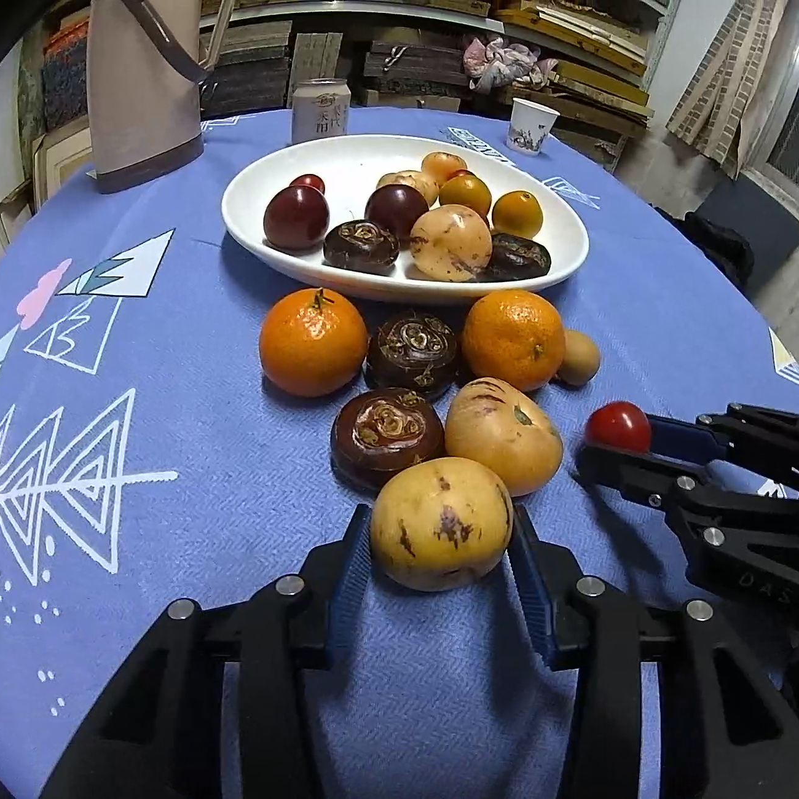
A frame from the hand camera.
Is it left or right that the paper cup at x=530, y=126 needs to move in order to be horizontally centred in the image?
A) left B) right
A) left
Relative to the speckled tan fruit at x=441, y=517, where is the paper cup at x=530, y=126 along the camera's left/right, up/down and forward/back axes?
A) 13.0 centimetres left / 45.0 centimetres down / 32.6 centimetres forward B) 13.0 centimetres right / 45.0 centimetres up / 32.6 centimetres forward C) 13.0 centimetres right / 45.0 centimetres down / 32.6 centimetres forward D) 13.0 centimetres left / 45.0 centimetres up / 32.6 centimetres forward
B) 13.0 centimetres right / 45.0 centimetres up / 32.6 centimetres forward
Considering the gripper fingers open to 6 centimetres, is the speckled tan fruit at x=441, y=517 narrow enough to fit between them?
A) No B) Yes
B) Yes
